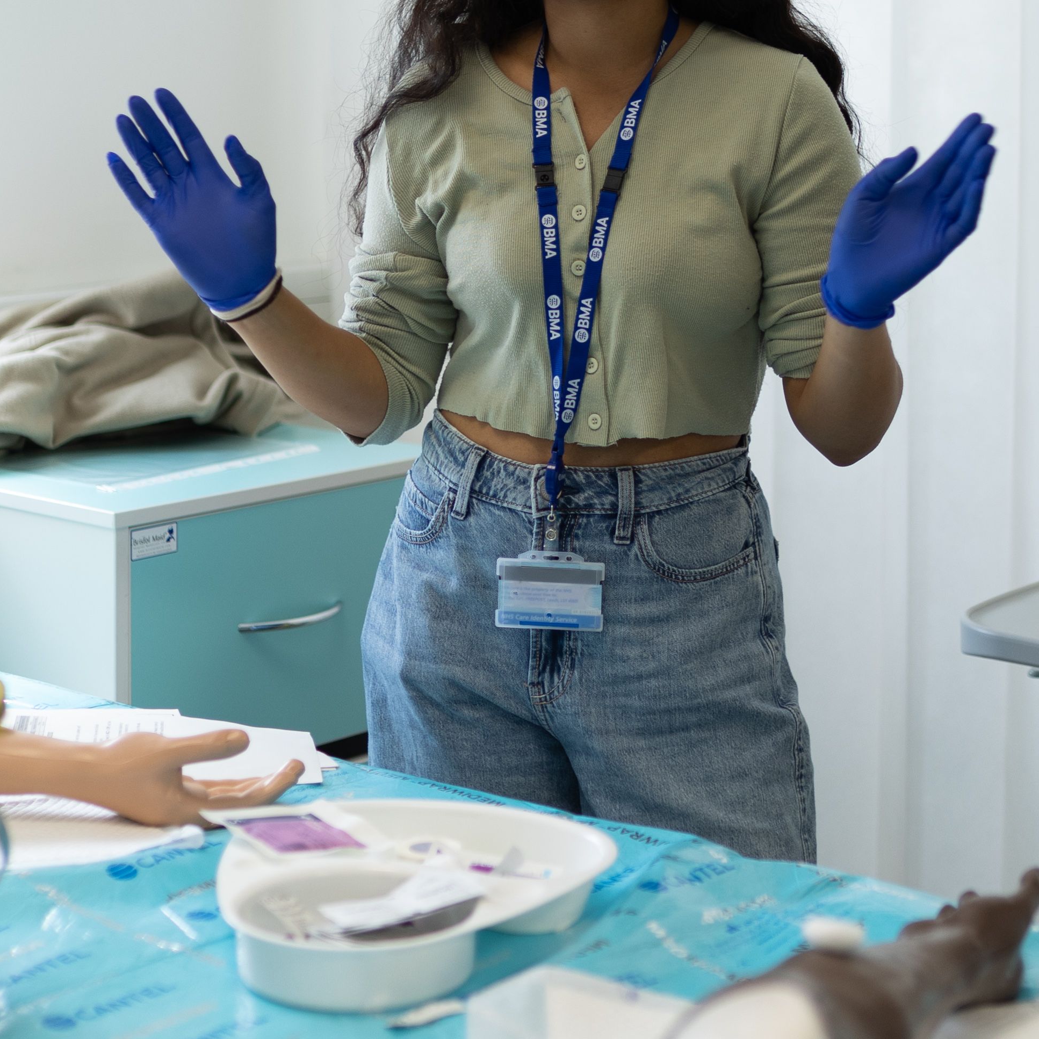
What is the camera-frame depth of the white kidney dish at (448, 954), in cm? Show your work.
Edges: (219, 860), (614, 858)
True span across the view: about 23.7 cm
Span in pixels = sqrt((614 - 219)^2 + (860 - 858)^2) = 395 px
Focal length: about 2080 px
Depth = focal length * true span / span in pixels = 2080 * 23.7 / 395 = 124.8 cm
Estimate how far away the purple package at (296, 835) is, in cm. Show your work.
Edges: (227, 823), (366, 844)
True span across the view: about 9.1 cm
Span in pixels = sqrt((366 - 227)^2 + (844 - 823)^2) = 141 px
Depth = focal length * true span / span in pixels = 2080 * 9.1 / 141 = 134.2 cm
